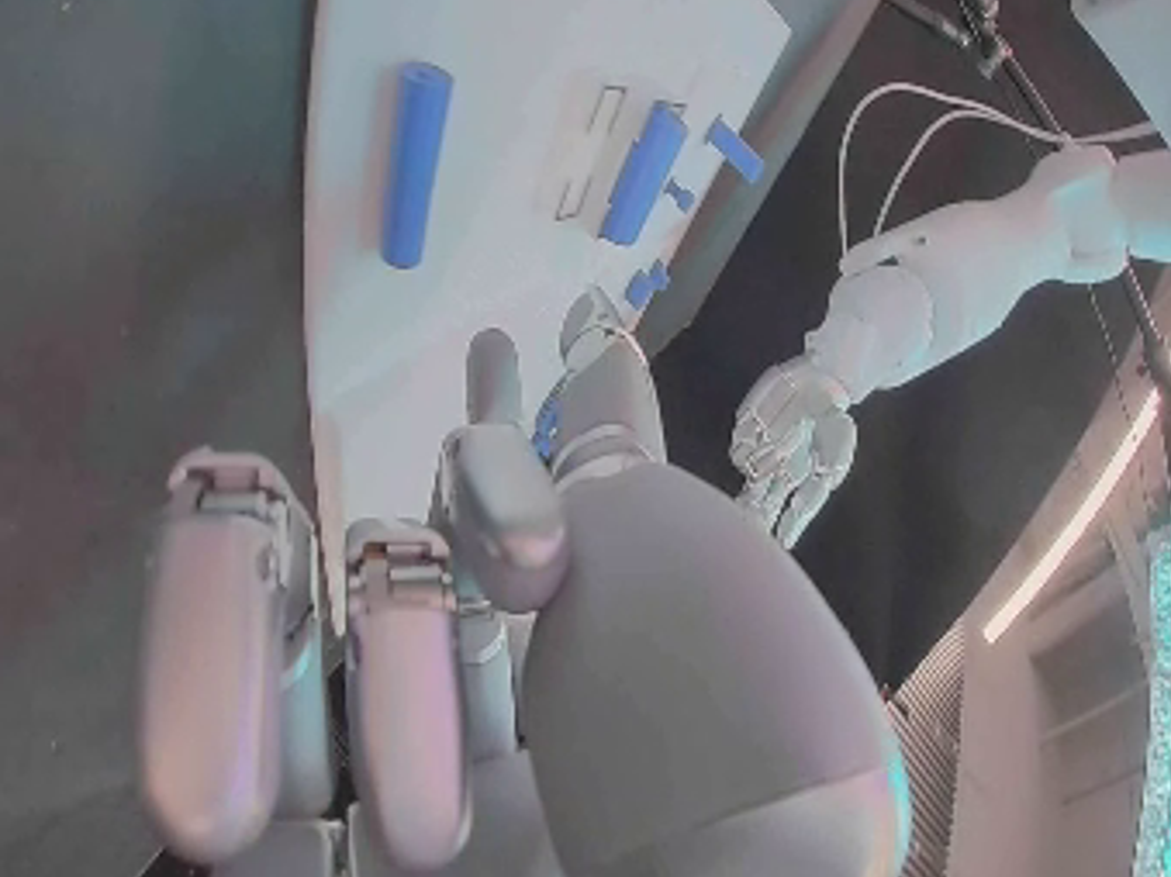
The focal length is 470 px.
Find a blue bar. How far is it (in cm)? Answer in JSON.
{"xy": [423, 91], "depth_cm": 10.1}
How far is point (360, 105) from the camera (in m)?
0.101
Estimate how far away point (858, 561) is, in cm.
102.5
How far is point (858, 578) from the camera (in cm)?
103.2
